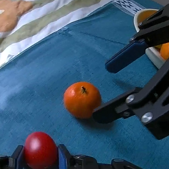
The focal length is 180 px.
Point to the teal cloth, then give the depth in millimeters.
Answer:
(20,100), 191 millimeters

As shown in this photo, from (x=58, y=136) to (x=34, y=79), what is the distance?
0.259ft

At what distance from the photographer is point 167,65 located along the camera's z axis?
0.111 m

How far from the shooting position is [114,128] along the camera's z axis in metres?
0.186

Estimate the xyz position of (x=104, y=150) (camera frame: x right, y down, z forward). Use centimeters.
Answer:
(2.2, 6.5, 17.0)

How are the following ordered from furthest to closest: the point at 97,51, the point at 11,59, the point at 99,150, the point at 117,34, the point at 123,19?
the point at 123,19, the point at 117,34, the point at 97,51, the point at 11,59, the point at 99,150

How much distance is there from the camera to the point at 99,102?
0.183 meters

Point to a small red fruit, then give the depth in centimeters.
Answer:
[40,154], 12.8 centimeters

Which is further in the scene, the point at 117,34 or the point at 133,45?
the point at 117,34

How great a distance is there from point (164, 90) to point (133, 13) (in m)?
0.305

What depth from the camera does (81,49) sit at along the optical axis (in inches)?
10.05

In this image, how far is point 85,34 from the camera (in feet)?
0.913

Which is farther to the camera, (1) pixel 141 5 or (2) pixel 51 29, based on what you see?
(2) pixel 51 29

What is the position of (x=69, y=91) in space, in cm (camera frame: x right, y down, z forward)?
(-1.5, 0.7, 17.6)

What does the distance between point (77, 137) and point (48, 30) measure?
0.502 metres

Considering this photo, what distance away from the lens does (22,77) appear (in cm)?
21.0

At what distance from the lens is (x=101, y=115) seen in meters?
0.155

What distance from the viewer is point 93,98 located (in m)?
0.176

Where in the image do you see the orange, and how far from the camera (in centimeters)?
(80, 98), 17.1 centimeters

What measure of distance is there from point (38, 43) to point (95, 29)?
0.336 feet
